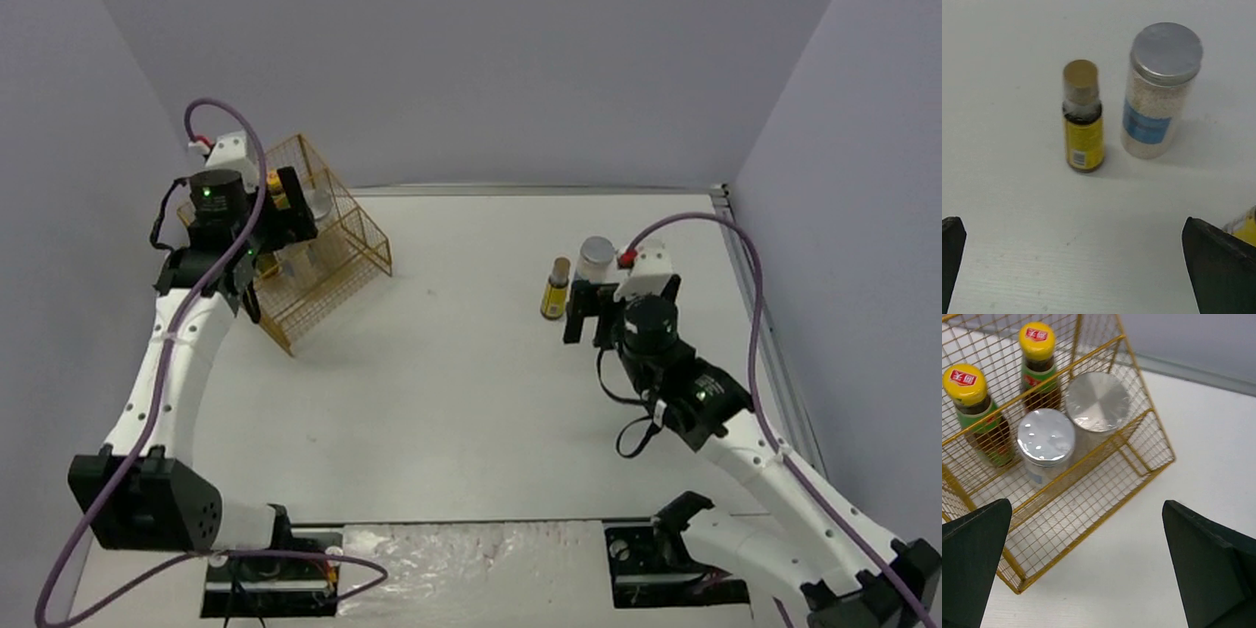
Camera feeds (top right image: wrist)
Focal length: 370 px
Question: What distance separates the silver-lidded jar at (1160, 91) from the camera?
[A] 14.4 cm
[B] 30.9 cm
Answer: B

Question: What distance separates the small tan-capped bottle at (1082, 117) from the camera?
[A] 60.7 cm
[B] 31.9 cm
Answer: B

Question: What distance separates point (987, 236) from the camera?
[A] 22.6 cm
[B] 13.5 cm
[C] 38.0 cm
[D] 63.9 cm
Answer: C

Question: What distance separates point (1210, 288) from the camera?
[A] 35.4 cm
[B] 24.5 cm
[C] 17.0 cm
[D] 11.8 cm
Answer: D

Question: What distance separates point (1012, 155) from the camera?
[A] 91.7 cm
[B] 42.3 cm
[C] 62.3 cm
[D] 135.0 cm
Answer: B

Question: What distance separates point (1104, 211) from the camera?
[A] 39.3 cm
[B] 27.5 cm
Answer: A

